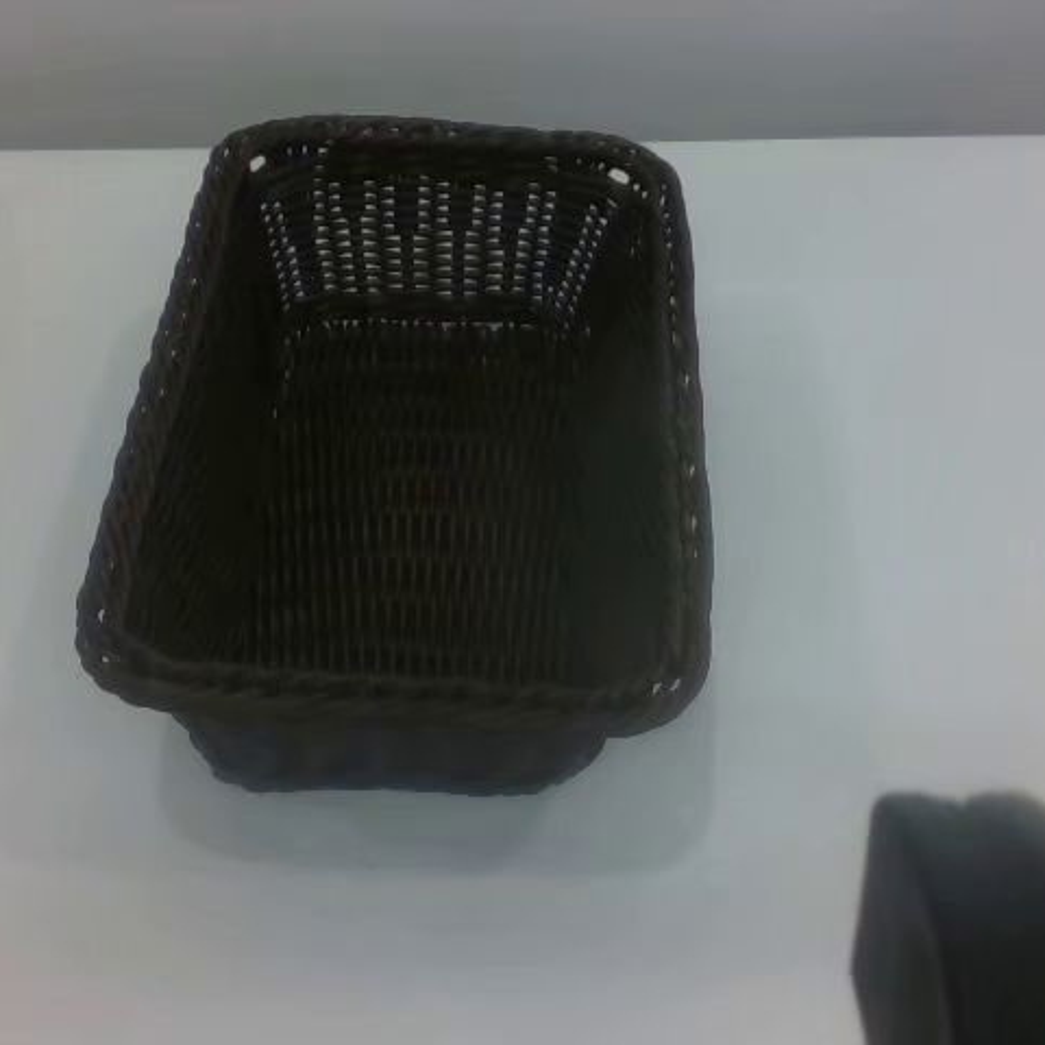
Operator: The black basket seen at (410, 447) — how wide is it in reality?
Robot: 20.1 cm
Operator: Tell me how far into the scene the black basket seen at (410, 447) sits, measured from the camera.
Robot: 57.4 cm
